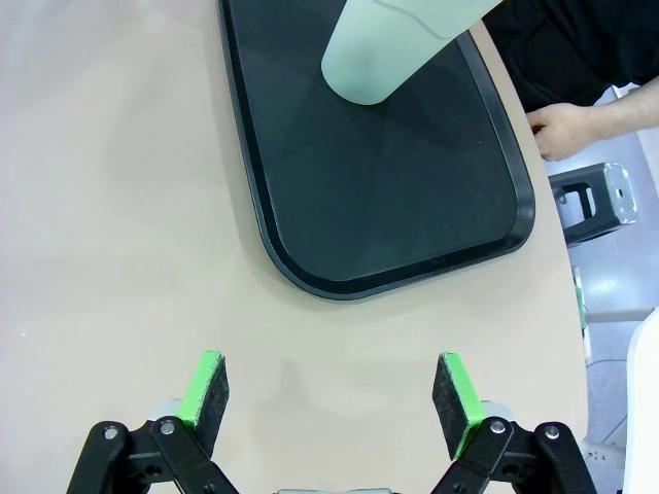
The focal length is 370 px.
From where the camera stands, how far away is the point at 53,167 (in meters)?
0.217

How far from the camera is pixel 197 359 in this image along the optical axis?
23.4 centimetres

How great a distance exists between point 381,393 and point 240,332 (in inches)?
4.57

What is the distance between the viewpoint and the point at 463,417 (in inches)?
3.73

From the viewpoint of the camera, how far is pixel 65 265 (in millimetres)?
214

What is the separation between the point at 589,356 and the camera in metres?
1.436

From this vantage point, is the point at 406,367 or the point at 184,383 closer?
the point at 184,383

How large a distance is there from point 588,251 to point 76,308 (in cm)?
200.8

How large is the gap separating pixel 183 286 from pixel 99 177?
103 mm

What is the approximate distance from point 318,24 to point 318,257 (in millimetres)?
219

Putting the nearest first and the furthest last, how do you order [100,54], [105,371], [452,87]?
[105,371], [100,54], [452,87]

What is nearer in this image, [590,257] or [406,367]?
[406,367]

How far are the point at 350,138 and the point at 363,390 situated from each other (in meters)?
0.197

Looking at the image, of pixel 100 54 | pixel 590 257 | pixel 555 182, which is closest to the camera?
pixel 100 54

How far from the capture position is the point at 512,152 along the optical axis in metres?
0.338

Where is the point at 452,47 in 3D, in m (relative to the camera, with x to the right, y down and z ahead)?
(0.133, -0.226, 0.345)

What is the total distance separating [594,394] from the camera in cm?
145.4

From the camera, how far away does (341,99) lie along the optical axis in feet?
0.959

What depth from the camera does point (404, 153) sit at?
11.90 inches

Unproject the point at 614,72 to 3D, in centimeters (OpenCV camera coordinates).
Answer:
(41.7, -26.9, 38.1)

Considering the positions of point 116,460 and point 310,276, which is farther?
point 310,276

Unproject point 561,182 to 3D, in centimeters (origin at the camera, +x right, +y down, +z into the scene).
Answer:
(98.3, -31.0, 134.9)

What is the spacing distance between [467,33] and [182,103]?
312mm
